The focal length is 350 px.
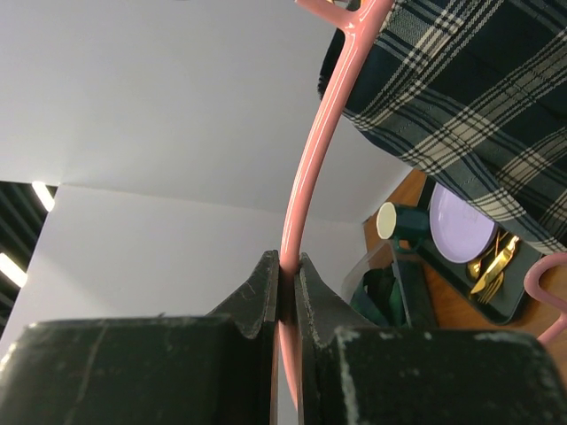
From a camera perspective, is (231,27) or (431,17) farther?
(231,27)

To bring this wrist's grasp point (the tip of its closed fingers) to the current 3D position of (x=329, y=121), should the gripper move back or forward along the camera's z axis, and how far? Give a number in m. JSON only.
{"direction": "back", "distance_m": 0.046}

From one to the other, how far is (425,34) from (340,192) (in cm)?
80.3

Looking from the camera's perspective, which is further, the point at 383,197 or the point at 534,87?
the point at 383,197

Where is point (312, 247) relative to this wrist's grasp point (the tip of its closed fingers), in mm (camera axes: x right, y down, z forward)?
(69, 74, 936)

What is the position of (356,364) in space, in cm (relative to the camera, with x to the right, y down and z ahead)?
(0.6, 1.3, 3.2)

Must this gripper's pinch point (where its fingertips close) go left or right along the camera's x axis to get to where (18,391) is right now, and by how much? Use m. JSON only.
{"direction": "left", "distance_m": 0.023}

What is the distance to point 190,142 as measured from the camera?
2.729ft

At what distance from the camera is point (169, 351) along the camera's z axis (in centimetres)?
3.3

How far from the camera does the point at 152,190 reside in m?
0.997

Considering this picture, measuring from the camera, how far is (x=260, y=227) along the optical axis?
1067mm

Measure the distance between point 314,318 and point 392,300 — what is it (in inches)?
29.15

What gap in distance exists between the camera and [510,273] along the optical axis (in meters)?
0.574

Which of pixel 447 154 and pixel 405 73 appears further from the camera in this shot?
pixel 447 154

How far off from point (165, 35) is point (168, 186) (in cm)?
45.7

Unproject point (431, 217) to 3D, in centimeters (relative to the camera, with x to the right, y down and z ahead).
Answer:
(30.5, -0.1, 75.0)

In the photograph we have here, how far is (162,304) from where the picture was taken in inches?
34.80

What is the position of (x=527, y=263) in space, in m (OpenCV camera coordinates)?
(0.375, 0.072, 0.545)

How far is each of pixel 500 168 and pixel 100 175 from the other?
3.096 ft

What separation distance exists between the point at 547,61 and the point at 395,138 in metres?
0.106

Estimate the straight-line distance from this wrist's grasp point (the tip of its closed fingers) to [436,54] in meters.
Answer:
0.169

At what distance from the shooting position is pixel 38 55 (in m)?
0.626

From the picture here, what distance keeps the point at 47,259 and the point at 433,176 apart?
933 mm

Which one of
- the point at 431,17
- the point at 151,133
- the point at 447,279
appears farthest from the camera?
the point at 151,133

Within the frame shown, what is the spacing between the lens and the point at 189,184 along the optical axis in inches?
38.36

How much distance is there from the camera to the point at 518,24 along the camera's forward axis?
8.13 inches

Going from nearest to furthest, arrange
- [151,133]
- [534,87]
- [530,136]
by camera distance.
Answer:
[534,87], [530,136], [151,133]
